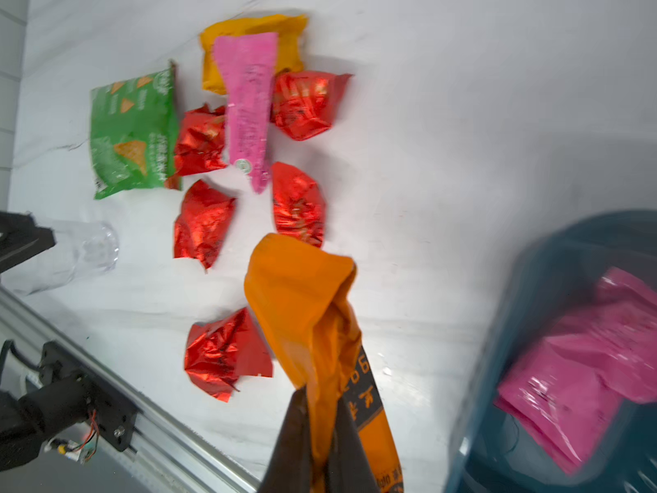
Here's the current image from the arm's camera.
Prompt: I want to know how far the surface at column 433, row 431 is from the camera. (in inches)
Response: ~9.8 in

Prompt: Can you tell how far the surface at column 54, row 65 is from the camera (inches)?
Response: ~15.5 in

Prompt: Give me the range from the camera to the surface at column 198, row 128. (in inches)
Response: ~10.7 in

Prompt: For the surface at column 99, row 27 and the surface at column 377, row 217, which is farther from the camera?
Response: the surface at column 99, row 27

Prompt: How far from the camera would you say the surface at column 151, row 388 is (inches)?
Response: ~14.2 in

Prompt: How far apart, point to point, are the surface at column 80, row 137 and the surface at column 151, row 388 (inches)?
Response: ~13.5 in

Prompt: What's the z-distance of the surface at column 80, row 137 from the camera (inches)?
Response: ~15.1 in

